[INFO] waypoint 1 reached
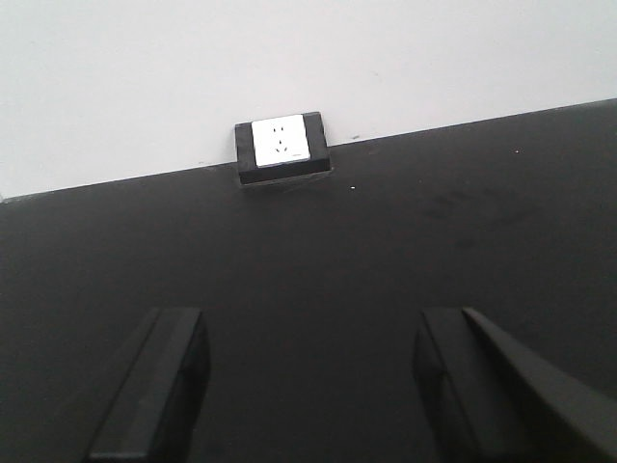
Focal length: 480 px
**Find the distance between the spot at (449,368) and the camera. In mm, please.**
The picture puts the spot at (449,368) at a depth of 92 mm.

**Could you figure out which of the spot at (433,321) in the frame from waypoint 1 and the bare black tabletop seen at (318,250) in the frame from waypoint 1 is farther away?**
Given the spot at (433,321) in the frame from waypoint 1 and the bare black tabletop seen at (318,250) in the frame from waypoint 1, the farther one from the lens is the bare black tabletop seen at (318,250) in the frame from waypoint 1.

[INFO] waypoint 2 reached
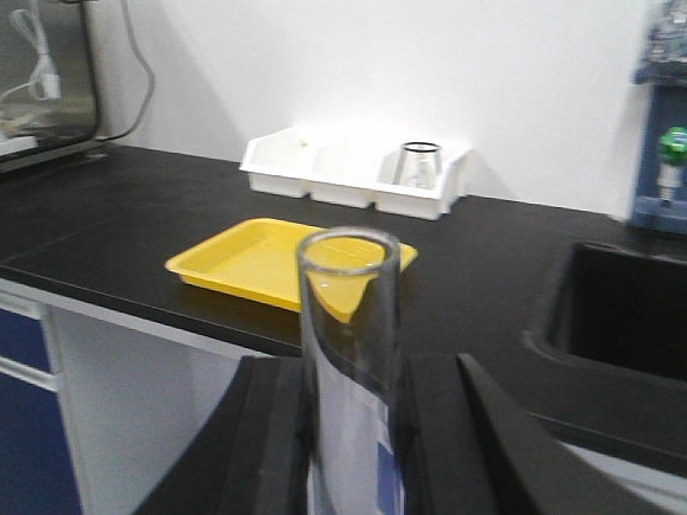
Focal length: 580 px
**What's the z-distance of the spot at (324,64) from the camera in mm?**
The spot at (324,64) sits 1389 mm from the camera.

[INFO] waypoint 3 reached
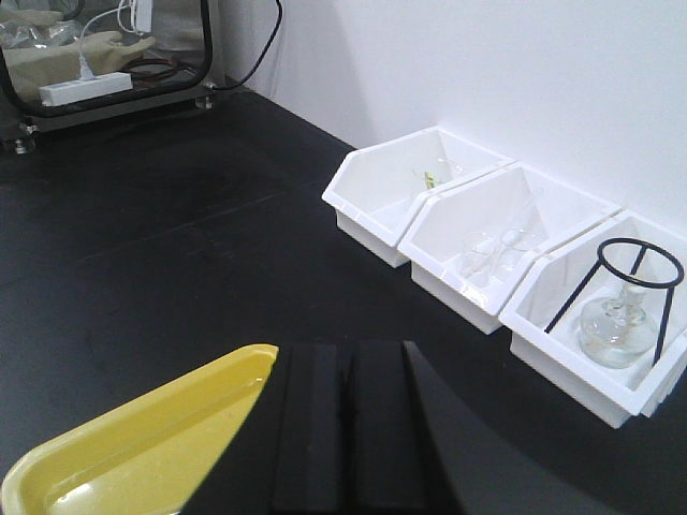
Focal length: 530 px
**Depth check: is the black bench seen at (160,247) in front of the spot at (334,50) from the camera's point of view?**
yes

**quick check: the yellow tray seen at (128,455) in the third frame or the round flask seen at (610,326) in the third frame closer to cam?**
From the camera's viewpoint, the closer of the yellow tray seen at (128,455) in the third frame and the round flask seen at (610,326) in the third frame is the yellow tray.

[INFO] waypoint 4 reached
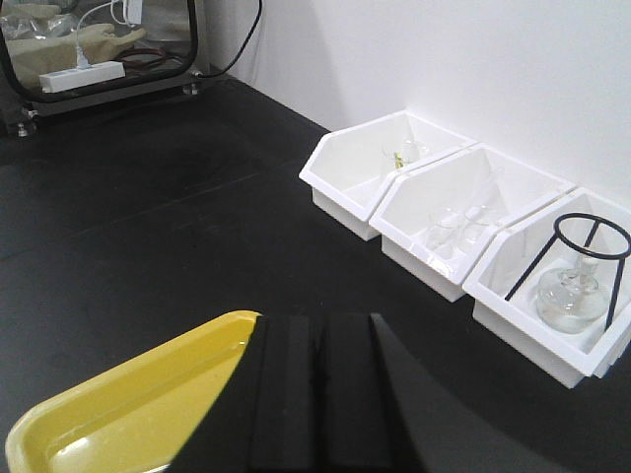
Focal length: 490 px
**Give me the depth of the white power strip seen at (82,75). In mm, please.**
The distance between the lens and the white power strip seen at (82,75) is 1030 mm.

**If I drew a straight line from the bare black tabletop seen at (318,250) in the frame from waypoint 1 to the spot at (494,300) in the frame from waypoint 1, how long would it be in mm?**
The estimated distance from the spot at (494,300) in the frame from waypoint 1 to the bare black tabletop seen at (318,250) in the frame from waypoint 1 is 211 mm.

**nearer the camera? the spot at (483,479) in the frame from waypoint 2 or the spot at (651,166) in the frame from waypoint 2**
Depth-wise, of the spot at (483,479) in the frame from waypoint 2 and the spot at (651,166) in the frame from waypoint 2, the nearer is the spot at (483,479) in the frame from waypoint 2.

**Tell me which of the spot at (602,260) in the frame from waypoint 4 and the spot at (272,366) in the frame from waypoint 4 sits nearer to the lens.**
The nearer to the camera, of the spot at (602,260) in the frame from waypoint 4 and the spot at (272,366) in the frame from waypoint 4, is the spot at (272,366) in the frame from waypoint 4.

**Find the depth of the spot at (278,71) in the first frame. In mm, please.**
The spot at (278,71) in the first frame sits 754 mm from the camera.

